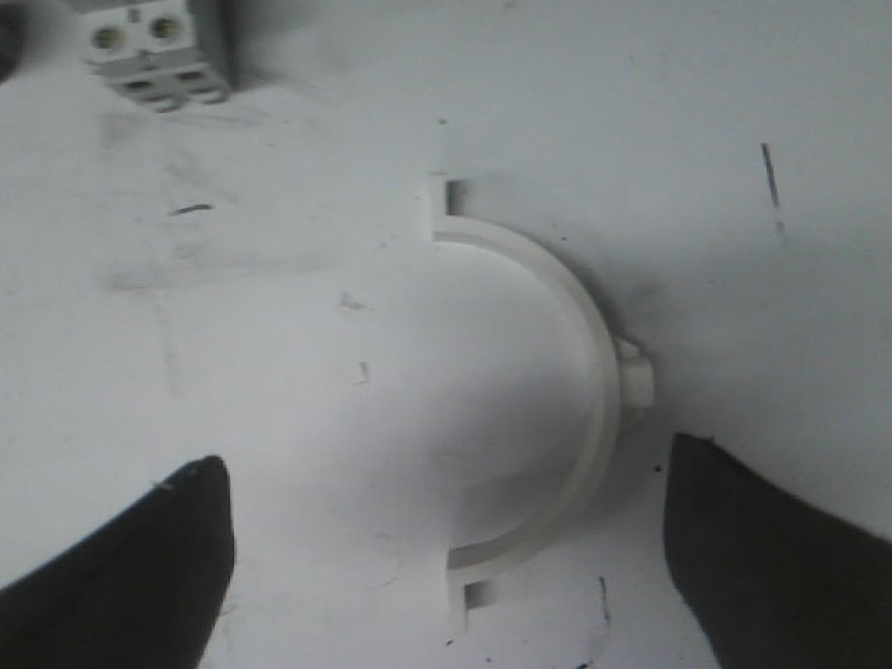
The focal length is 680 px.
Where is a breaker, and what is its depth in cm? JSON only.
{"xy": [159, 52], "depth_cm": 21.4}
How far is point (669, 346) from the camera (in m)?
0.248
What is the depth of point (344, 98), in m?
0.255
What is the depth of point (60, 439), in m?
0.247
